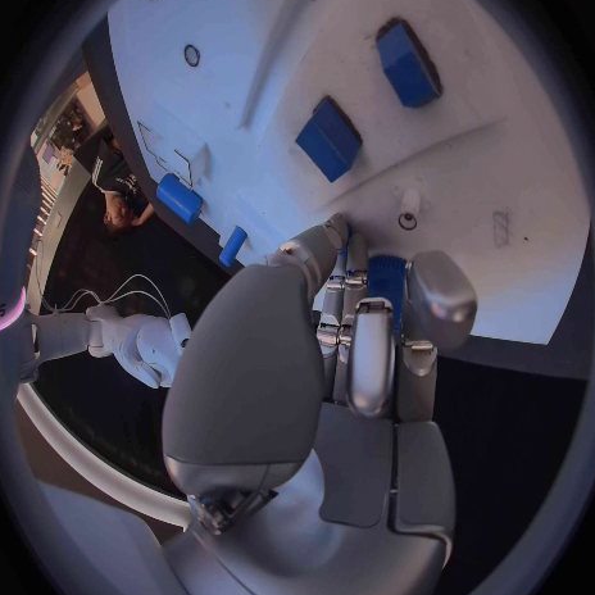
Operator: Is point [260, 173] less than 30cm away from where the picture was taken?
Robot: Yes.
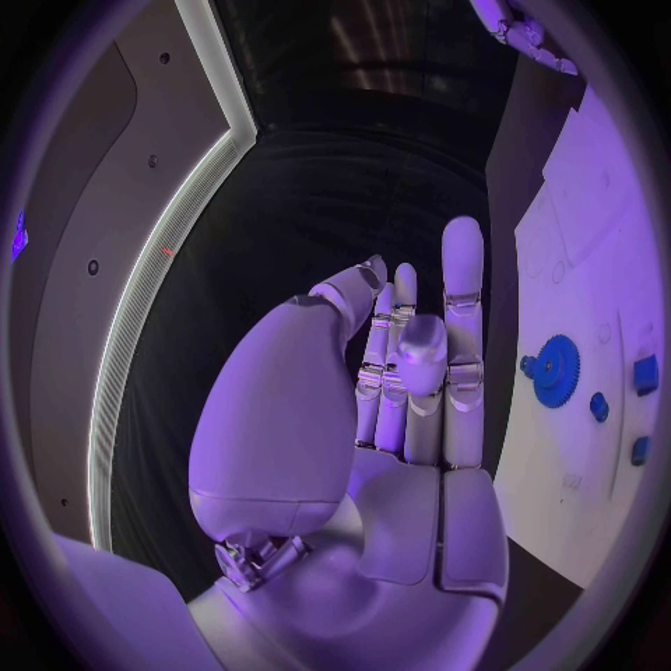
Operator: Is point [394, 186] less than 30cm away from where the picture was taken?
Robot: No.
